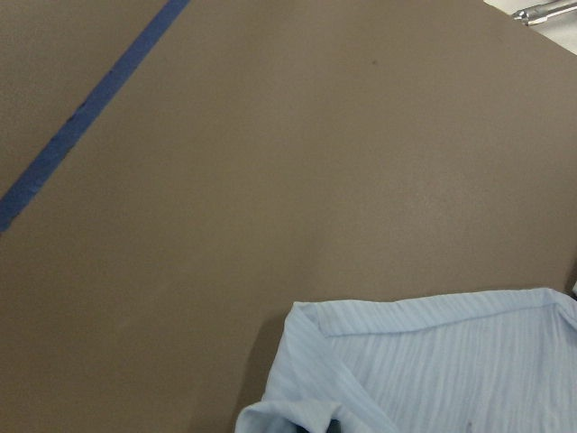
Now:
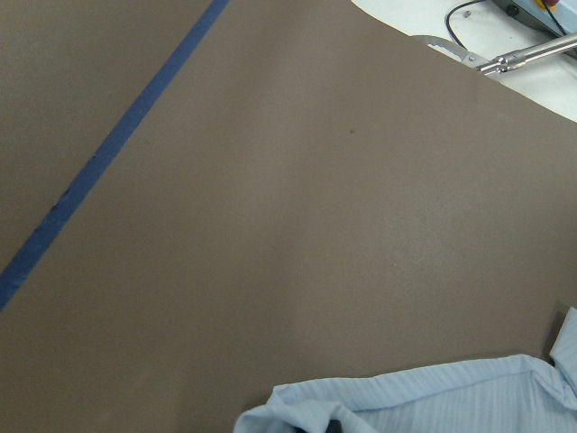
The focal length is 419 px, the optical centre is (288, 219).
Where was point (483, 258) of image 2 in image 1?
[507, 194]
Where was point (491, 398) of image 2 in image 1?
[514, 328]
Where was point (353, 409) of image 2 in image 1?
[375, 330]
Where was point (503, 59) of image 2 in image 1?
[524, 14]
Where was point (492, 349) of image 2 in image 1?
[515, 282]
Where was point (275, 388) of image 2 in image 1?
[295, 303]
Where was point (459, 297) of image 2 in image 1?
[482, 230]
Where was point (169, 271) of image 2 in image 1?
[189, 188]
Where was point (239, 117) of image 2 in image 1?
[259, 42]
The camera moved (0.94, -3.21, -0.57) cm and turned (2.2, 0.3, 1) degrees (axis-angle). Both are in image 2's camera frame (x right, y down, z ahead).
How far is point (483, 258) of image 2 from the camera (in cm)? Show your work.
In image 1: (507, 194)
Lens distortion: small
With the camera's turn undone = (507, 194) rotated by (-2.2, -0.3, -1) degrees = (504, 206)
Disparity in y = 206 - 258 = -52 px
Pixels from centre = 206 - 219 = -13 px
Depth = (focal length * move down - pixels from centre * move ahead) / disparity = (419 * (-3.21) - (-13) * (-0.57)) / (-52) = (-1344.99 - 7.41) / (-52) = -1352.4 / (-52) = 26.0 cm
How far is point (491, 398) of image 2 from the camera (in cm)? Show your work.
In image 1: (514, 328)
Lens distortion: small
With the camera's turn undone = (514, 328) rotated by (-2.2, -0.3, -1) degrees = (516, 341)
Disparity in y = 341 - 398 = -57 px
Pixels from centre = 341 - 219 = 122 px
Depth = (focal length * move down - pixels from centre * move ahead) / disparity = (419 * (-3.21) - 122 * (-0.57)) / (-57) = (-1344.99 - (-69.54)) / (-57) = -1275.45 / (-57) = 22.4 cm
